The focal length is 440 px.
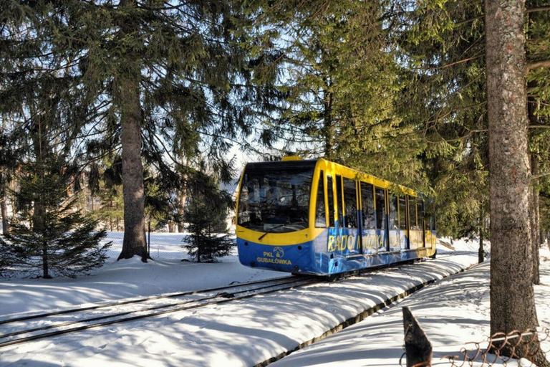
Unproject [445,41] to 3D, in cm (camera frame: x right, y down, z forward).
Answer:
(378, -315, 983)

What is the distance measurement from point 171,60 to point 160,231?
44.3 meters

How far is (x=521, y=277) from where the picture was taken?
5363 millimetres

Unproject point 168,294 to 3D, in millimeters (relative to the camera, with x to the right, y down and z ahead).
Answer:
(-2520, 2622, 10516)

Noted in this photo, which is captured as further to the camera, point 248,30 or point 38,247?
point 38,247

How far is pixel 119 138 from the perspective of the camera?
17.5 m

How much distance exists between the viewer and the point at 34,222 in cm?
1164

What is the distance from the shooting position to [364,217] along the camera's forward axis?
44.9 ft

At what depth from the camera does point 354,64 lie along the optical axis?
8695mm

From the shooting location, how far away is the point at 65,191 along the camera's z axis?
12961 millimetres

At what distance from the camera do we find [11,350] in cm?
587

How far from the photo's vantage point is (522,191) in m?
5.36

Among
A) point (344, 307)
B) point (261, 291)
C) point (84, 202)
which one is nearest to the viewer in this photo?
point (344, 307)

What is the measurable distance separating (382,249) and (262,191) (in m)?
5.68

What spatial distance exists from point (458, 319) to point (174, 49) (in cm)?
925

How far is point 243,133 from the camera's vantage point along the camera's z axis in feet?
57.5

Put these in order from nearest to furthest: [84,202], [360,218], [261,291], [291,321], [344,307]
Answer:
1. [291,321]
2. [344,307]
3. [261,291]
4. [360,218]
5. [84,202]

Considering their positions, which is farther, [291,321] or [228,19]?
[228,19]

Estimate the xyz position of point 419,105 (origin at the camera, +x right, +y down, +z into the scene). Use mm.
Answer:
(3303, -1779, 10156)

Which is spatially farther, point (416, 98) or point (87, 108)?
point (87, 108)

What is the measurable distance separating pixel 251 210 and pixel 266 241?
0.97 meters

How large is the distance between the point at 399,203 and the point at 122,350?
13.1m

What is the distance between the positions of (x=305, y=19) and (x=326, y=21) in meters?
0.68
